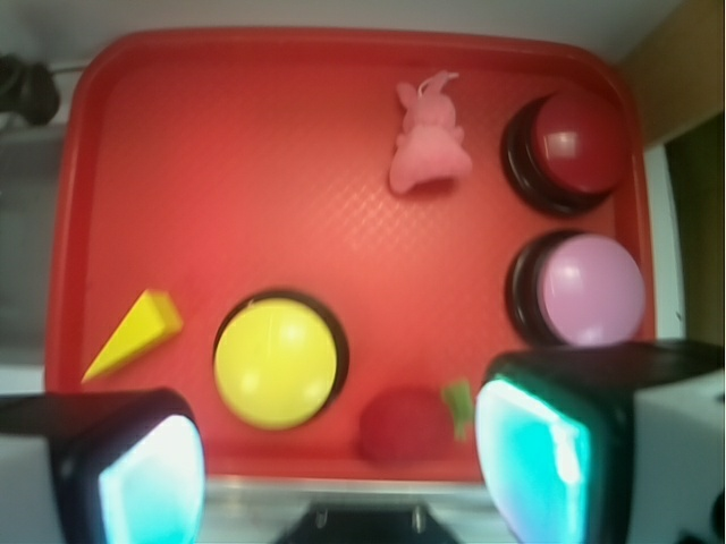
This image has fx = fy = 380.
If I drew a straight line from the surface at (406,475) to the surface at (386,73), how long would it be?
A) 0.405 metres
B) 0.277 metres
B) 0.277 metres
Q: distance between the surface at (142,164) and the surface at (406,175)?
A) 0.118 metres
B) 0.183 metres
B) 0.183 metres
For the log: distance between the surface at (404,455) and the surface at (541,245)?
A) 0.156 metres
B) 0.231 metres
A) 0.156 metres
